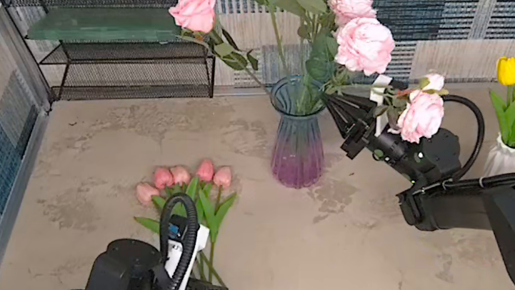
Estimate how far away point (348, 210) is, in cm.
103.9
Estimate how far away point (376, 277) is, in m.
0.954
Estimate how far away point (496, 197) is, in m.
0.610
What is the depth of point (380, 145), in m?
0.840
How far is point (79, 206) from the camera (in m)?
1.044
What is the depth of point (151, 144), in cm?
114.4
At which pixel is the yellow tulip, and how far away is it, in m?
(508, 73), 0.833 m
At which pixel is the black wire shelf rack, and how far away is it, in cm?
(97, 13), 108.4 cm
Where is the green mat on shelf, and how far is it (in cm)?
(56, 24), 100.3 cm
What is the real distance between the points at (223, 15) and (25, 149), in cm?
53.1
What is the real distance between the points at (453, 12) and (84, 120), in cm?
82.4
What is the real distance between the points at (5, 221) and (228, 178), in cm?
45.8
